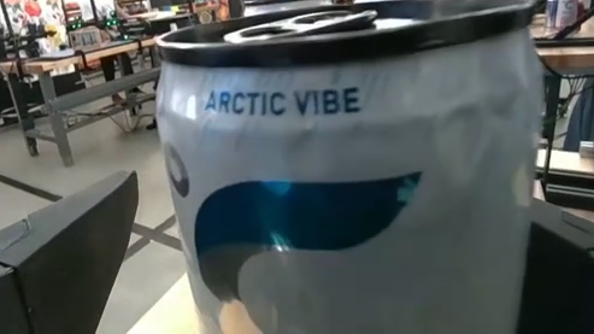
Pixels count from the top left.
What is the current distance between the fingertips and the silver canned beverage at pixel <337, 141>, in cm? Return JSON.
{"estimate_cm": 5.7}
